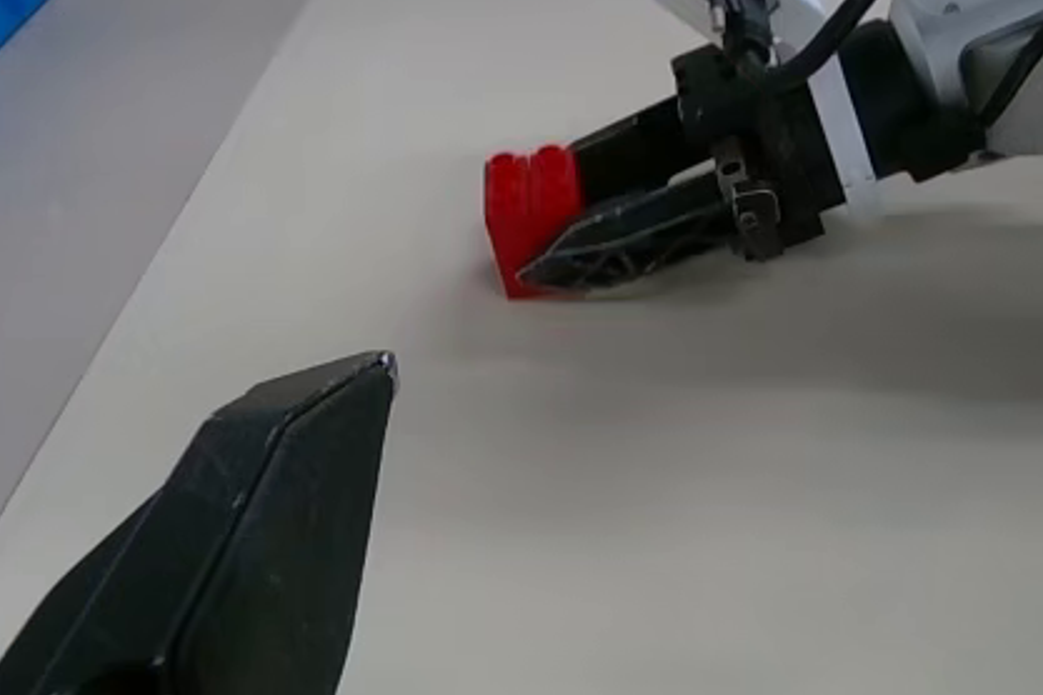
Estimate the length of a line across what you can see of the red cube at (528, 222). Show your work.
Physical span ~ 2.8 cm
Edge pixels: (486, 228), (575, 216)
Span in the image = sqrt((575 - 486)**2 + (228 - 216)**2) = 90 px
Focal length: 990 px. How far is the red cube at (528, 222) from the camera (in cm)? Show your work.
Depth = focal length * physical span / span in the image = 990 * 2.8 / 90 = 30.8 cm
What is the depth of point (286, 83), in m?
0.453
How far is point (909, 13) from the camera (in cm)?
28.6
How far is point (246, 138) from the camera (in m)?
0.425
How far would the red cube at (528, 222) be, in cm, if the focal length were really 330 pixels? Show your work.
Depth = focal length * physical span / span in the image = 330 * 2.8 / 90 = 10.3 cm
